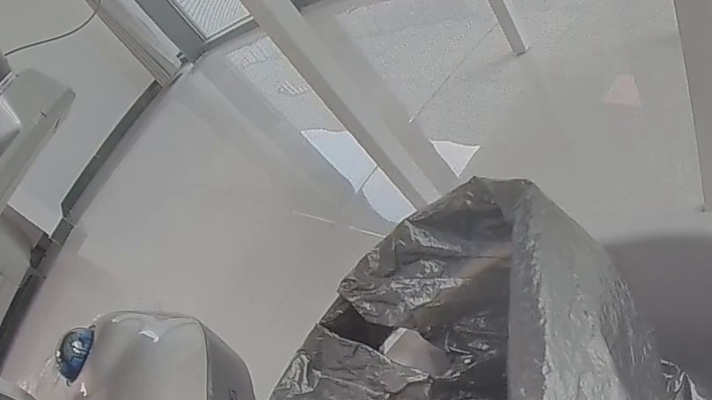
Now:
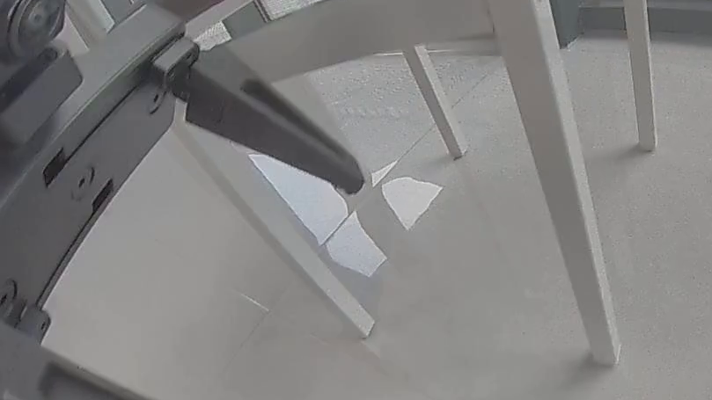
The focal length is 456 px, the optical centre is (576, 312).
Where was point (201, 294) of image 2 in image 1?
[256, 228]
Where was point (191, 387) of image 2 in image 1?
[252, 314]
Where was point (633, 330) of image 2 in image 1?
out of view
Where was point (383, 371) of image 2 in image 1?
hidden
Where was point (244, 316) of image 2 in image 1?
[303, 236]
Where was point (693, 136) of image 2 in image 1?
out of view
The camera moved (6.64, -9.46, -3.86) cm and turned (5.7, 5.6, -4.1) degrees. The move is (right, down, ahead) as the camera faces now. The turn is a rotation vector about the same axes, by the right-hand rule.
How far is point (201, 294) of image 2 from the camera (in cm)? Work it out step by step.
In image 1: (256, 228)
Lens distortion: too large to triangulate
Depth: about 71.5 cm
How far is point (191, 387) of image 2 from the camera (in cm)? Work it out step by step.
In image 1: (252, 314)
Lens distortion: too large to triangulate
Depth: about 58.7 cm
